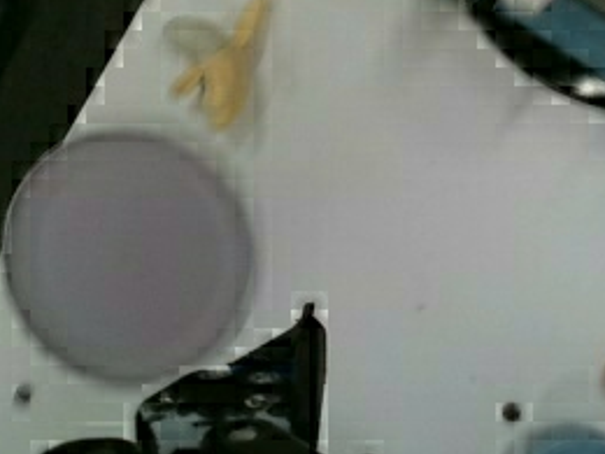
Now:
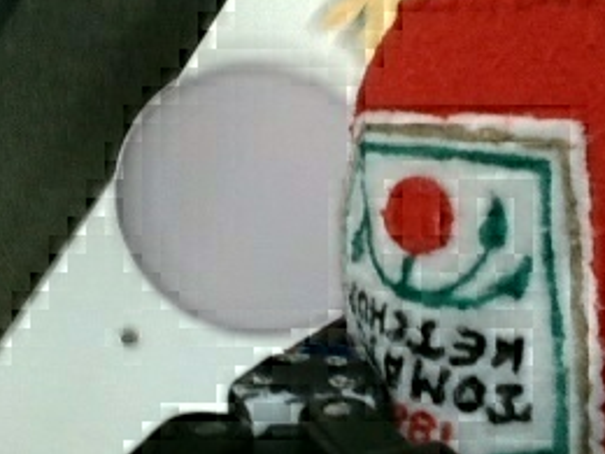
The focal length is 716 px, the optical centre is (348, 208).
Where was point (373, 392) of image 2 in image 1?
on the gripper
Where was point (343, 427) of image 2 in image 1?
on the gripper
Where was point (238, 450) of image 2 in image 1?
on the gripper
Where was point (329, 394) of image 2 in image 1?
on the gripper
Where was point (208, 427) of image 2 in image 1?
on the gripper
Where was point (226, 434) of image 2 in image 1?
on the gripper
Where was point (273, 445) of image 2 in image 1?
on the gripper
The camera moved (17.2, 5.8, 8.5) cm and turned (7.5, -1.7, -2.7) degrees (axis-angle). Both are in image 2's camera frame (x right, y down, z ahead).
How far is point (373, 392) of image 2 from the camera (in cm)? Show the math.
Same point in image 1: it moves with the camera, so can't triangulate
Depth by eye ≈ 11.8 cm
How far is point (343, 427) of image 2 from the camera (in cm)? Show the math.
Same point in image 1: it moves with the camera, so can't triangulate
Depth by eye ≈ 10.4 cm
